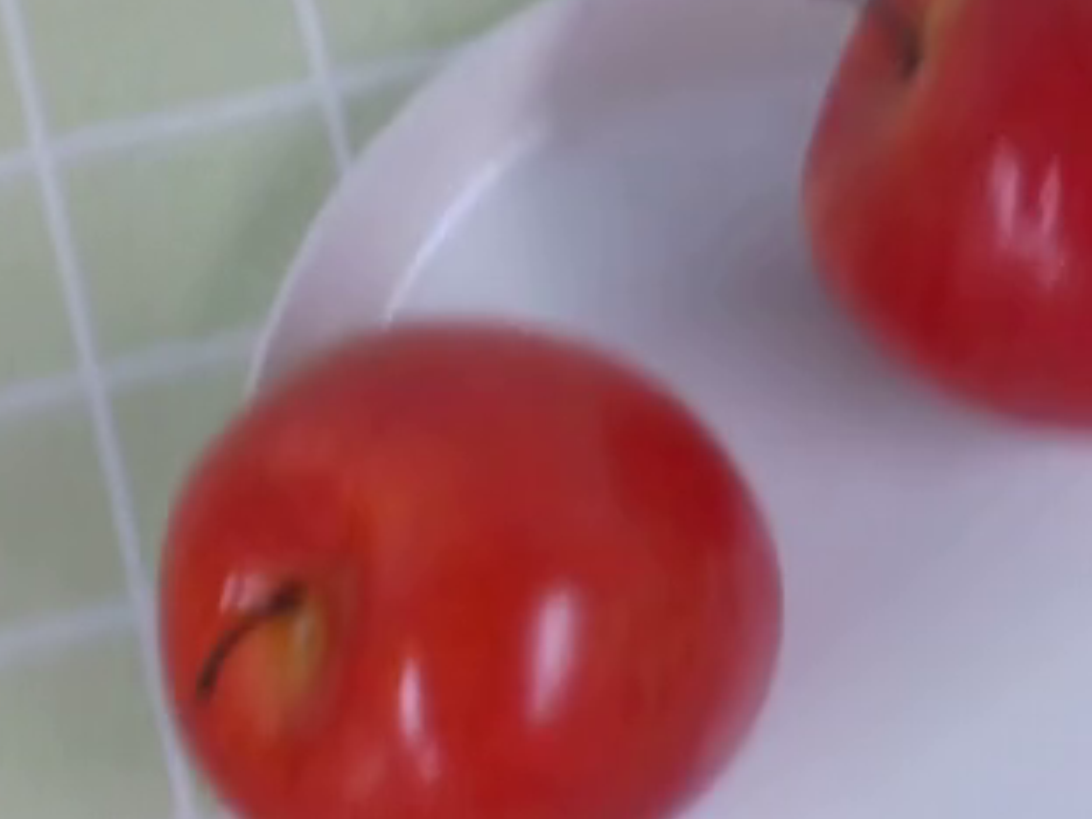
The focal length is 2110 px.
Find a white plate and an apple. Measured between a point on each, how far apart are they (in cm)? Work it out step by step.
White plate: at (1086, 670), depth ≈ 32.5 cm
Apple: at (470, 572), depth ≈ 25.7 cm
Gap across the image ≈ 9.2 cm
Depth gap = 32.5 - 25.7 = 6.8 cm
Total distance = sqrt(gap across the image^2 + depth gap^2) = sqrt(9.2^2 + 6.8^2) = 11.4 cm
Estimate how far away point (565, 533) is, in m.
0.259
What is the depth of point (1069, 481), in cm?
33.1
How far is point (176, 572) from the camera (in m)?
0.280
